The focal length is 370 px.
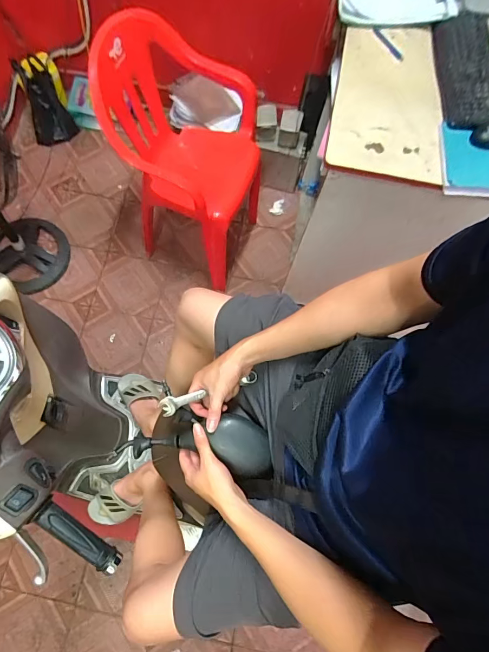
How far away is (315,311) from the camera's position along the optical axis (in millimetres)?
536

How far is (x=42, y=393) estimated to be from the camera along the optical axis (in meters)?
0.743

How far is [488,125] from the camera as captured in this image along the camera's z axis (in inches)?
46.04

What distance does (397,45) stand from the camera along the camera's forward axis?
4.223 feet

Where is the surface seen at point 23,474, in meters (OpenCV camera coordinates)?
(-0.268, 0.180, 0.394)

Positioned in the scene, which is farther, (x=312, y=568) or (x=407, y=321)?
(x=407, y=321)

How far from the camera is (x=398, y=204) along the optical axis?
1.152m

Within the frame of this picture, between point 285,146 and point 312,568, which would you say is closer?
point 312,568

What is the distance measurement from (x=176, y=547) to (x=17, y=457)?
40.1cm

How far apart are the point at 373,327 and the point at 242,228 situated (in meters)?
1.509

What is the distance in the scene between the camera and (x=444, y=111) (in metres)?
1.197

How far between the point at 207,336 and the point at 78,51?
2172 millimetres

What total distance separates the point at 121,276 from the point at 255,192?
0.724 meters

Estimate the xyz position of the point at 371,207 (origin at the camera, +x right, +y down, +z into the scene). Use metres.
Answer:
(0.353, -0.315, 1.181)

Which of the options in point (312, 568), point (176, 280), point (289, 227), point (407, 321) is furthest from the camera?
point (289, 227)

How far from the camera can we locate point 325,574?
38.4 centimetres

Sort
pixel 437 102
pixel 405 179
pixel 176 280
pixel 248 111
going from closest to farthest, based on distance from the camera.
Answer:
pixel 405 179, pixel 437 102, pixel 248 111, pixel 176 280

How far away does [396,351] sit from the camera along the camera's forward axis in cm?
44.2

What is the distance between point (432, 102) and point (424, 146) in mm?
151

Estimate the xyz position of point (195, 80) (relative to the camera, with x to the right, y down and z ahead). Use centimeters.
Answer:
(-23.4, -104.7, 185.1)

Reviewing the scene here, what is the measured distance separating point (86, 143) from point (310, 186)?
1.205 metres

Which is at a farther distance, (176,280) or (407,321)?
(176,280)

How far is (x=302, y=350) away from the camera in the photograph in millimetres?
559
